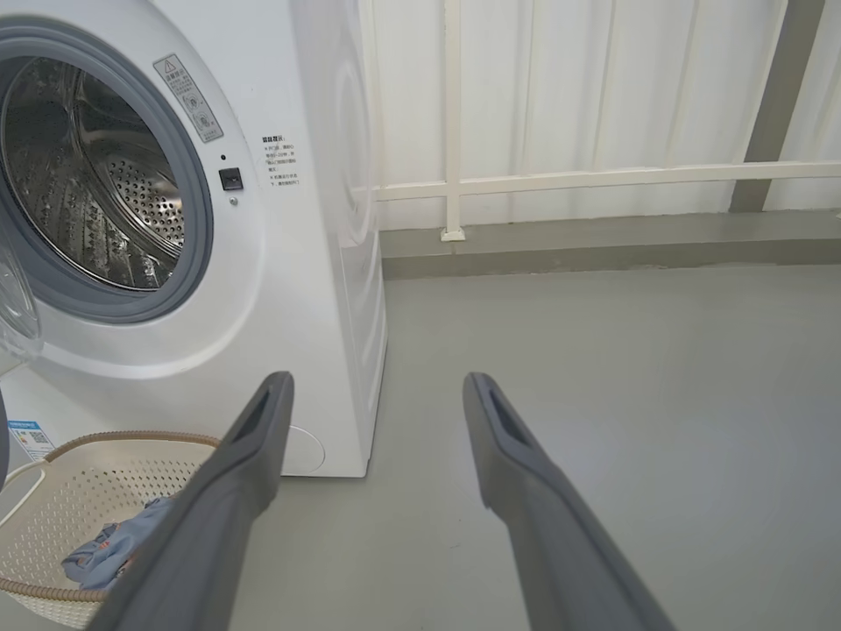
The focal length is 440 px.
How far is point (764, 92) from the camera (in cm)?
100.2
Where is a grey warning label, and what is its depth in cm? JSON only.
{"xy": [172, 71], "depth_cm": 39.7}
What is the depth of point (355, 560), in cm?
54.1
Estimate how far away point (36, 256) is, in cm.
56.0
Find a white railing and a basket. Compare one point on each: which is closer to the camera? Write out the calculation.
White railing: pixel (393, 191), depth ≈ 122.2 cm
Basket: pixel (113, 470), depth ≈ 62.9 cm
Comparison: 62.9 < 122.2
Closer: basket
